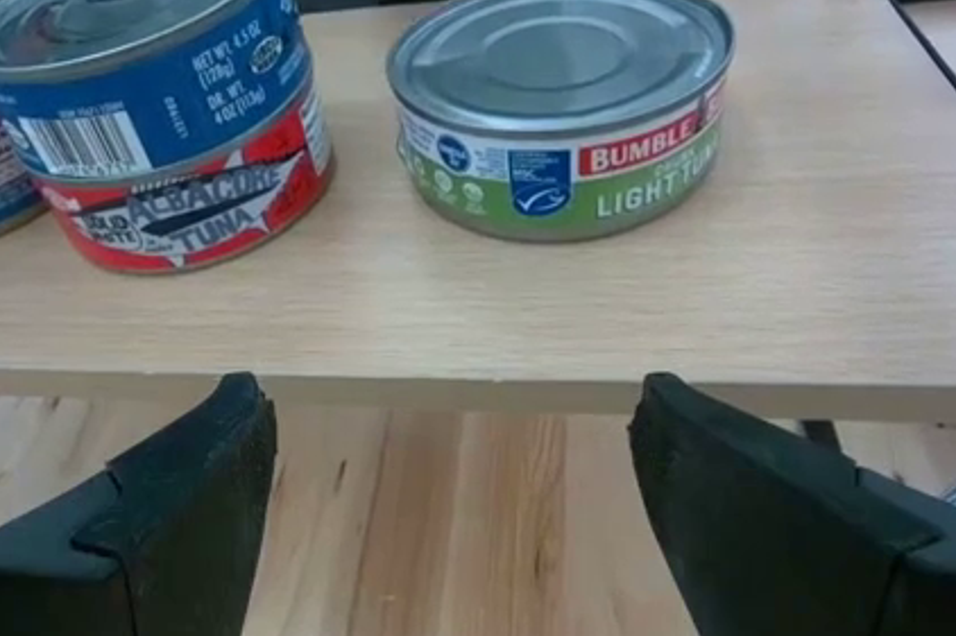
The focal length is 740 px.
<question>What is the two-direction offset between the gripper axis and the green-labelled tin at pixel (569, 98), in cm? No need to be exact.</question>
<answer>3 centimetres to the right; 4 centimetres up.</answer>
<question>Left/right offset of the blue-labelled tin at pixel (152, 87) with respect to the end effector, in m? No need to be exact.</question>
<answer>0.06 metres to the left.</answer>
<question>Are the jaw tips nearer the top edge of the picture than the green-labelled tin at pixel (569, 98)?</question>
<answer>No.</answer>
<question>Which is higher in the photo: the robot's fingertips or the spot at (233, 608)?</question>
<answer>The robot's fingertips.</answer>
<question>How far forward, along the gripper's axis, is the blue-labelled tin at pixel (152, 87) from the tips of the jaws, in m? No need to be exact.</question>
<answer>0.07 metres.</answer>
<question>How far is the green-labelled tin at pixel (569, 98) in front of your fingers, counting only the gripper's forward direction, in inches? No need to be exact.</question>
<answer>3 inches.</answer>
